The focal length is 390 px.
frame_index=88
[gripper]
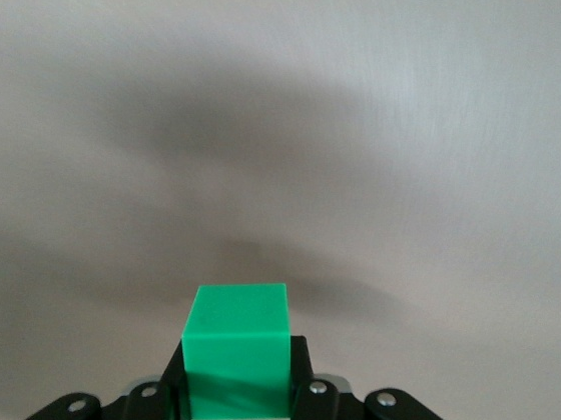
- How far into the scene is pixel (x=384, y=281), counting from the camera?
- 0.200 m or so.
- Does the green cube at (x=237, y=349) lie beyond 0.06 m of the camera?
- Yes
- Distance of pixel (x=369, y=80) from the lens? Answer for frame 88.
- Approximately 0.174 m.
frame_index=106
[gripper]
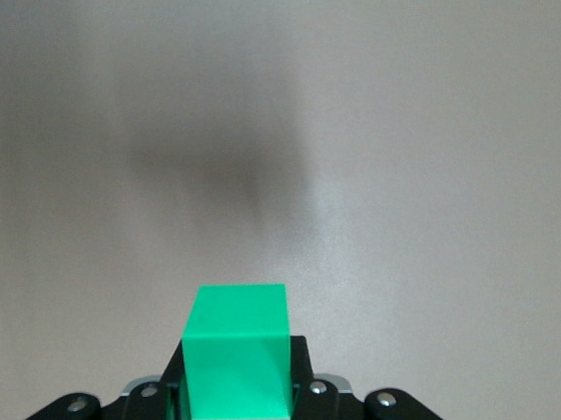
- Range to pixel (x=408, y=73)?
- Around 0.293 m.
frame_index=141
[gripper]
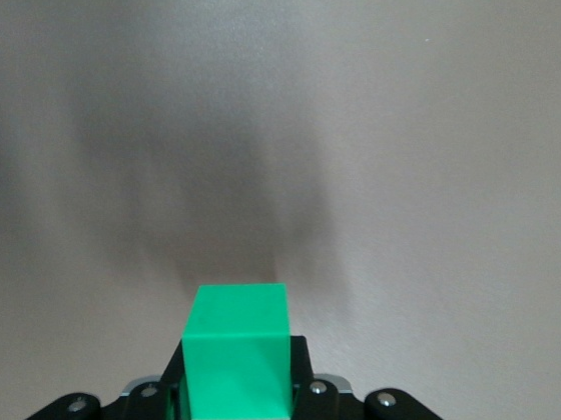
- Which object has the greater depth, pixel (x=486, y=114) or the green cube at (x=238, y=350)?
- Pixel (x=486, y=114) is the more distant one.
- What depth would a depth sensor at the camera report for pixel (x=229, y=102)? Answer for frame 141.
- I'd estimate 0.211 m.
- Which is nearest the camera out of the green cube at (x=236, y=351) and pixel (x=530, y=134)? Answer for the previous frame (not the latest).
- The green cube at (x=236, y=351) is nearer.
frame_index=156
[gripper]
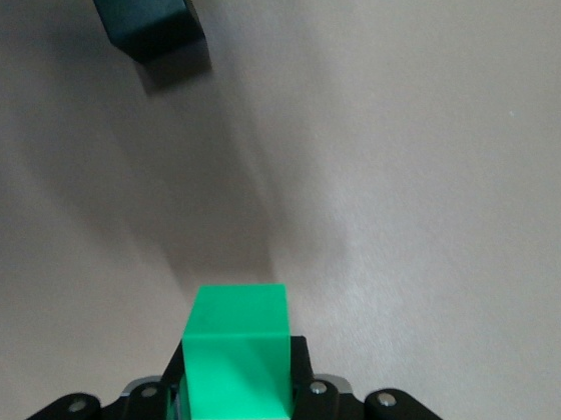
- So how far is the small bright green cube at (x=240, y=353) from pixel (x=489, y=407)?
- Best guess: 0.169 m.
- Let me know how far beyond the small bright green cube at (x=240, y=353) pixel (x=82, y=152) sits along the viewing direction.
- About 0.075 m.
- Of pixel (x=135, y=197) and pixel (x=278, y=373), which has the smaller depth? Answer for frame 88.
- Pixel (x=278, y=373), I think.
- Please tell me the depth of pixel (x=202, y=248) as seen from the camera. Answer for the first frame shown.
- I'd estimate 0.203 m.
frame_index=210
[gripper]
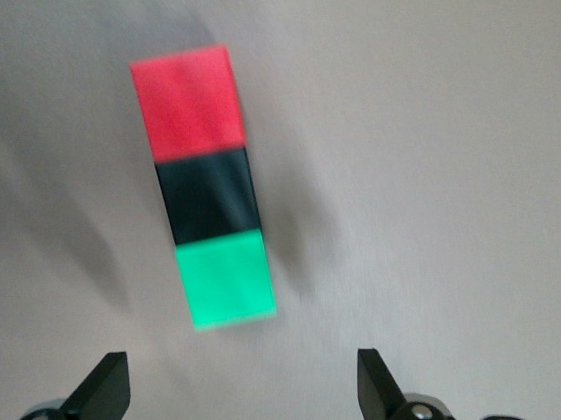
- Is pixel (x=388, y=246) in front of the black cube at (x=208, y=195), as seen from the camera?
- No
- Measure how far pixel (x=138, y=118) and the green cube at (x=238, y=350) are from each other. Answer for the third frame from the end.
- Around 0.145 m, point to point.
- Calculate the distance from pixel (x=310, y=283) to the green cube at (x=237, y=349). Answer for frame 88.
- approx 0.089 m
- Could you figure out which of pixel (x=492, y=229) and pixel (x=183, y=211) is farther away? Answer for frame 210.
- Pixel (x=492, y=229), it's more distant.
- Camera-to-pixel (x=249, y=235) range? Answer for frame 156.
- Its depth is about 0.200 m.
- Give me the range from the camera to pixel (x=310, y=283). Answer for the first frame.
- I'd say 0.203 m.
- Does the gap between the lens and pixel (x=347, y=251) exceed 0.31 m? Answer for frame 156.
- No
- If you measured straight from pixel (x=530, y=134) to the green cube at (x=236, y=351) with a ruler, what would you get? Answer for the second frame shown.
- roughly 0.287 m
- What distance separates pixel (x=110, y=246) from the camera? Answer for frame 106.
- Around 0.298 m.
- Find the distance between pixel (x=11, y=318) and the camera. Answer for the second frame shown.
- 0.300 m, roughly.
